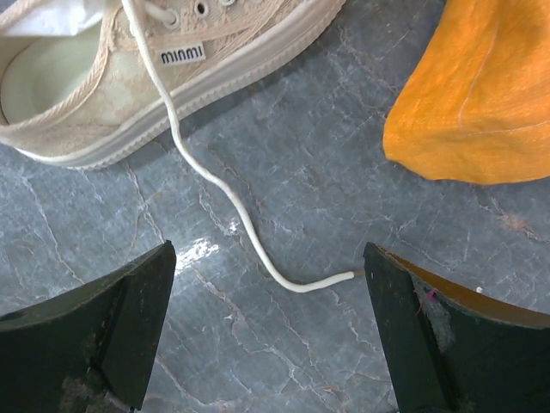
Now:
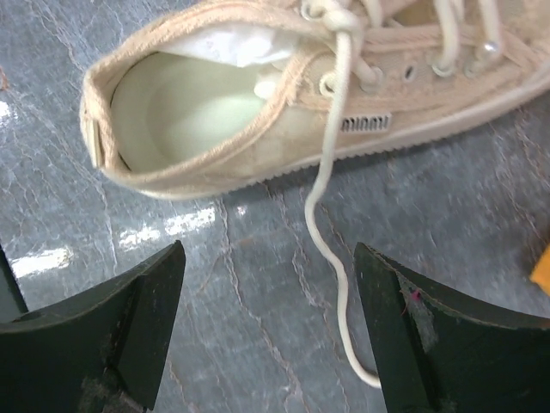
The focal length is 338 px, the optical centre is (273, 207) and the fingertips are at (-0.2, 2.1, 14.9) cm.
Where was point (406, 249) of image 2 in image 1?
[290, 166]
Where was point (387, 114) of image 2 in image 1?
[199, 44]
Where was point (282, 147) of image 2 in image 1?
[127, 89]
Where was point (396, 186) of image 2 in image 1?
[264, 116]
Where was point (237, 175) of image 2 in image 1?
[105, 123]
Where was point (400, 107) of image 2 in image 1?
[209, 37]
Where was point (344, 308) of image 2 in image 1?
[254, 230]
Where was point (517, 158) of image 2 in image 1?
[353, 68]
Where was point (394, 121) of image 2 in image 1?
[209, 49]
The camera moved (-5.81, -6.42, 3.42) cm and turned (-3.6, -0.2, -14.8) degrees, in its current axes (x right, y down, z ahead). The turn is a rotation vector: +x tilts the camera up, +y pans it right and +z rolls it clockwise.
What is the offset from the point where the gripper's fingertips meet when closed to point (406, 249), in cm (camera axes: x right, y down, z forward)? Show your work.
In image 1: (290, 166)
Lens distortion: small
Without the rotation = (290, 166) rotated by (3.6, 0.2, 14.8) degrees = (304, 150)
Parallax in x = 304 - 406 = -102 px
Pixels from centre = 304 - 273 = 31 px
Depth = (focal length · move right - pixels from centre · move ahead) / parallax = (338 · (-5.81) - 31 · 3.42) / (-102) = (-1963.78 - 106.02) / (-102) = -2069.8 / (-102) = 20.3 cm
Right of the camera = (x - centre x) · depth / focal length = (406 - 273) · 20.3 / 338 = 8.0 cm
Down from the camera = (y - centre y) · depth / focal length = (249 - 207) · 20.3 / 338 = 2.5 cm
Offset = (right, down, depth) - fingertips = (8.0, 2.5, 20.3) - (-0.2, 2.1, 14.9) = (8.2, 0.4, 5.4) cm
Is that point where the fingertips would close? no
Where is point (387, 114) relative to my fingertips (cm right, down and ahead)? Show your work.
In image 1: (199, 44)
Lens distortion: small
Without the rotation = (199, 44) rotated by (3.6, 0.2, 14.8) degrees = (246, 3)
Parallax in x = 246 - 387 = -141 px
Pixels from centre = 246 - 273 = -27 px
Depth = (focal length · move right - pixels from centre · move ahead) / parallax = (338 · (-5.81) - (-27) · 3.42) / (-141) = (-1963.78 - (-92.34)) / (-141) = -1871.44 / (-141) = 13.3 cm
Right of the camera = (x - centre x) · depth / focal length = (387 - 273) · 13.3 / 338 = 4.5 cm
Down from the camera = (y - centre y) · depth / focal length = (114 - 207) · 13.3 / 338 = -3.7 cm
Offset = (right, down, depth) - fingertips = (4.5, -3.7, 13.3) - (-0.2, 2.1, 14.9) = (4.7, -5.8, -1.6) cm
Is that point where the fingertips would close? no
